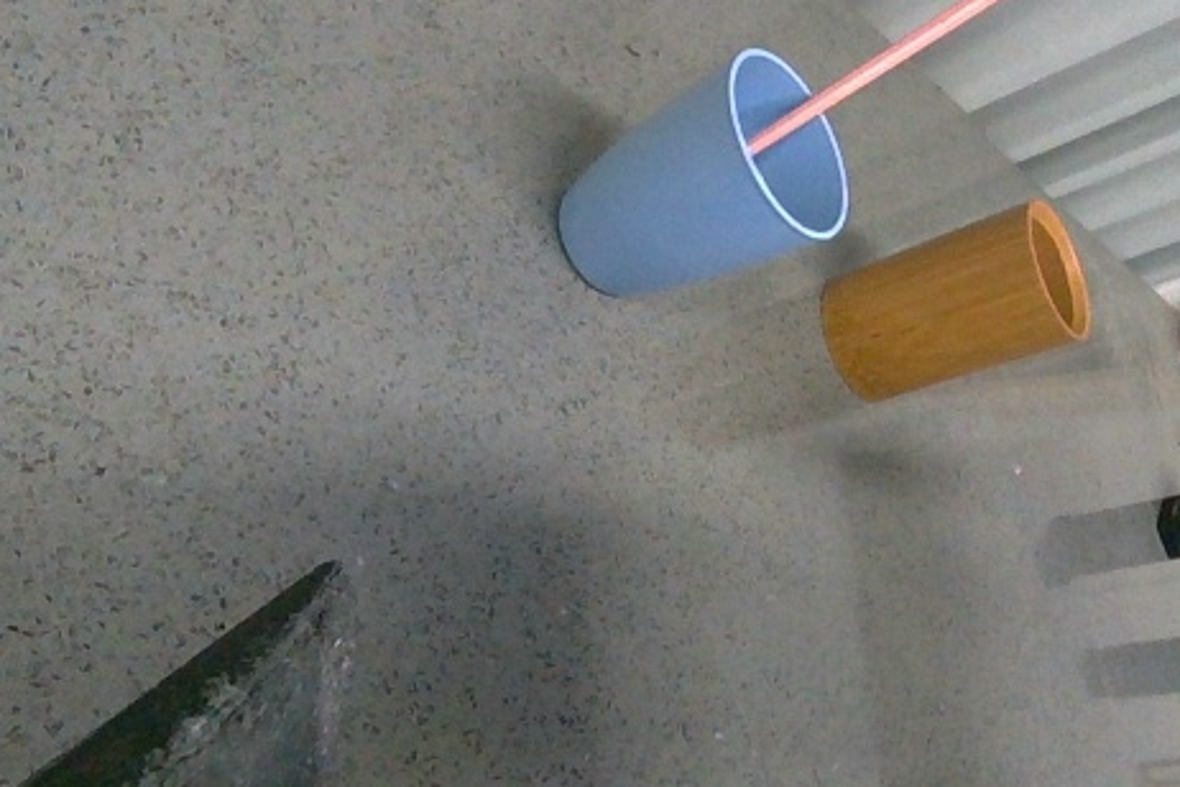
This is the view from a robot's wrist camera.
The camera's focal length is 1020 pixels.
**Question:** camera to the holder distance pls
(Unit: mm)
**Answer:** 541 mm

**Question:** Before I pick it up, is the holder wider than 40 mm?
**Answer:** yes

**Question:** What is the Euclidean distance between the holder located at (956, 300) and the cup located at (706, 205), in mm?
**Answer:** 221 mm

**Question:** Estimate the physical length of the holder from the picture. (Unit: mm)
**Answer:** 149 mm

